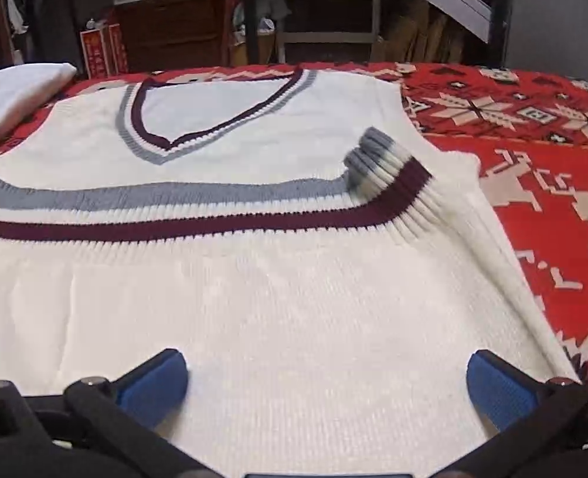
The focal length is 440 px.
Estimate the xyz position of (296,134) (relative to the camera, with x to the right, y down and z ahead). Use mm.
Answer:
(2, -75, 308)

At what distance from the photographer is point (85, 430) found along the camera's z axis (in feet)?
0.243

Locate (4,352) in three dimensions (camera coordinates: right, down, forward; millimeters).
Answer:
(-132, 49, 160)

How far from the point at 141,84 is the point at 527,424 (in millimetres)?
472

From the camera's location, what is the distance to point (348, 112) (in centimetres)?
33.8

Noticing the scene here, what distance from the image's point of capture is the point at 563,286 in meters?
0.181

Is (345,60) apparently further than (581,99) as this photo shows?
Yes

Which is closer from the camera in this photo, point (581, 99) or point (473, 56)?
point (581, 99)

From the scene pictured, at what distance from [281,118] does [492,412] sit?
10.97 inches

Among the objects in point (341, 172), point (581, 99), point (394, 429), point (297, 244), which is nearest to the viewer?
point (394, 429)

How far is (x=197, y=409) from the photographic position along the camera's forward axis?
0.453ft

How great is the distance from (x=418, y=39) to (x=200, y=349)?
160.8cm

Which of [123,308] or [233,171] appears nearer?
[123,308]

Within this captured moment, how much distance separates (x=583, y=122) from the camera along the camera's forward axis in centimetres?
33.8

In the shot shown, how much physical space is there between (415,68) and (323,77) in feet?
0.417

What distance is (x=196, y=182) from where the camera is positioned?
0.859ft

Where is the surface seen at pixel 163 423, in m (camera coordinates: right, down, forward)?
(-0.045, 0.062, 0.134)

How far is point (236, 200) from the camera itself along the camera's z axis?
0.236 m

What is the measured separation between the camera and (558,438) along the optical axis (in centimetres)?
6.3

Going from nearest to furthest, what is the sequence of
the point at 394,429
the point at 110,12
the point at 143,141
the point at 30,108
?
the point at 394,429
the point at 143,141
the point at 30,108
the point at 110,12

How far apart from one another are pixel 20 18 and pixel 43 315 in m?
2.040

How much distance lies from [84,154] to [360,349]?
269 millimetres

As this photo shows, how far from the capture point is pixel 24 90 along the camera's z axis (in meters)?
0.428
